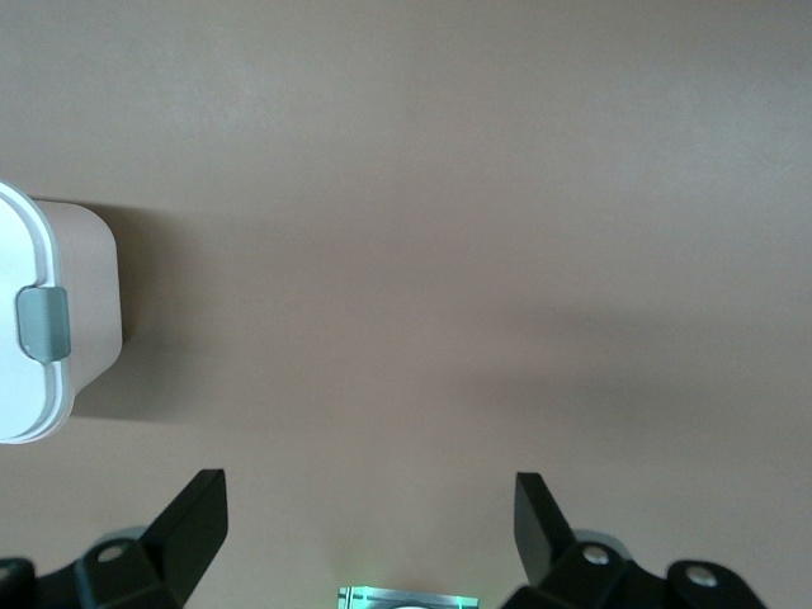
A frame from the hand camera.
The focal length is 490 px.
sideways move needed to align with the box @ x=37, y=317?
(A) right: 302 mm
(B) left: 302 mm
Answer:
B
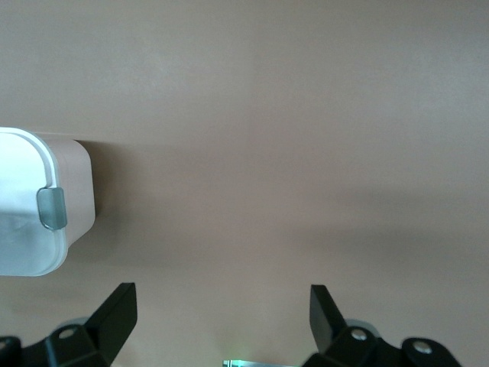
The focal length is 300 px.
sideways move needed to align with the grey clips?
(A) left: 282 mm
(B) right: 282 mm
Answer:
A
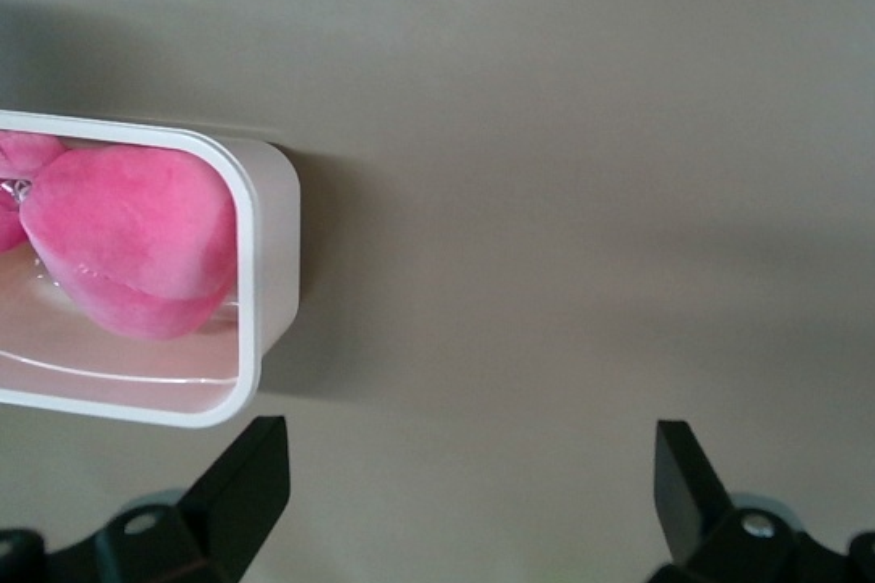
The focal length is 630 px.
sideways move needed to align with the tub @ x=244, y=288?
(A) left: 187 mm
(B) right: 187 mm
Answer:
A
